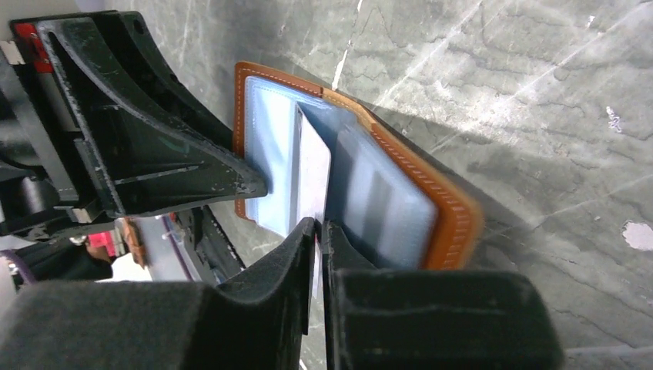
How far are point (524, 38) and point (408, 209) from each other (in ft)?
0.207

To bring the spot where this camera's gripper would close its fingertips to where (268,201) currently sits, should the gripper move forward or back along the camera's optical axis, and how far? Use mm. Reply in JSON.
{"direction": "forward", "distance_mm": 49}

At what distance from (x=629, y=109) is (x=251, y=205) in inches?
7.12

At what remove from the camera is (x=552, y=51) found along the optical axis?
0.087 metres

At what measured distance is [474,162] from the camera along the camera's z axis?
0.111 metres

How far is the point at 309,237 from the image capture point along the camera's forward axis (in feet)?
0.424

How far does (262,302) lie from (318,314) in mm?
169

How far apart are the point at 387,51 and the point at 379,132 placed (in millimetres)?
32

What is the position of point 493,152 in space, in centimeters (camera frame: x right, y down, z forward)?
(5.1, -1.0, 10.6)

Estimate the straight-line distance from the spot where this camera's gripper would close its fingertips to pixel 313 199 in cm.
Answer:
2.0

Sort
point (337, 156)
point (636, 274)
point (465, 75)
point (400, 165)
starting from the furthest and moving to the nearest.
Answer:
point (337, 156) → point (400, 165) → point (465, 75) → point (636, 274)

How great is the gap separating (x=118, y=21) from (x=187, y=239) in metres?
0.283

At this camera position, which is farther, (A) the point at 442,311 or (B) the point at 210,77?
(B) the point at 210,77

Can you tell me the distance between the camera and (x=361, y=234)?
0.480 ft

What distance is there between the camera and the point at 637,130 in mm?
78

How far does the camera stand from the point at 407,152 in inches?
5.03

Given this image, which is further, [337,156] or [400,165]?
[337,156]

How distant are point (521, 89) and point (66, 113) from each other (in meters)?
0.195

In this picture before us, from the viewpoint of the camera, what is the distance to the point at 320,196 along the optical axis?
6.19 inches

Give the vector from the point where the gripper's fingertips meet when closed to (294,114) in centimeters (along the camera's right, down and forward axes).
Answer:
(-1.3, -5.3, 1.7)

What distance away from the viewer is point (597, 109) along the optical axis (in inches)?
3.27

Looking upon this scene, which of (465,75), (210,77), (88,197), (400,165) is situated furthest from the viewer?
(210,77)

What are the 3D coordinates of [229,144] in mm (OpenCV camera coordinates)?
(-62, -23, 202)

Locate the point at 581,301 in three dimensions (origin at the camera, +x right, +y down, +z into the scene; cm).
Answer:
(7.3, 3.4, 9.7)

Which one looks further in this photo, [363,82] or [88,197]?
[88,197]

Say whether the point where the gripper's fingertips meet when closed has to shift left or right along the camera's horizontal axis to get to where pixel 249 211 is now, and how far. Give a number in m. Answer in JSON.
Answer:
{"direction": "left", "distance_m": 0.047}

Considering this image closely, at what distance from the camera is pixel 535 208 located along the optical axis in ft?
0.328
